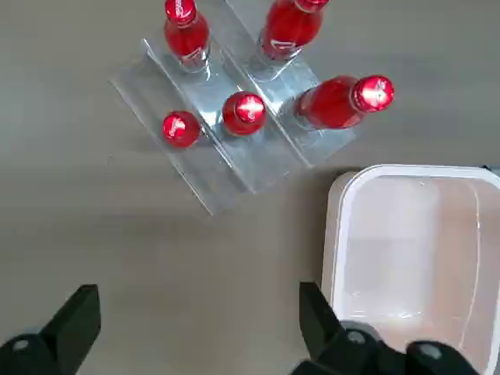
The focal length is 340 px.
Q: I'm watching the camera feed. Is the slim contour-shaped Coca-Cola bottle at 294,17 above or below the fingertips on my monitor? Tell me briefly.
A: In the 2D image, the slim contour-shaped Coca-Cola bottle at 294,17 is above the fingertips.
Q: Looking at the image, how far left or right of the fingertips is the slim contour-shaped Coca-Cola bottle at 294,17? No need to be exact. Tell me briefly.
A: For the slim contour-shaped Coca-Cola bottle at 294,17: 7 centimeters right.
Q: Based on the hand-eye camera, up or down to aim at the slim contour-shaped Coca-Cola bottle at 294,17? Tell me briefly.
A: The gripper should go up.
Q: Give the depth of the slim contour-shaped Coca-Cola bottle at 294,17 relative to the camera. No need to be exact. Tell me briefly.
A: 29 centimeters, roughly.
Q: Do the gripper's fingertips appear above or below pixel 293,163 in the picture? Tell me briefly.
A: In the picture, the gripper's fingertips are below pixel 293,163.
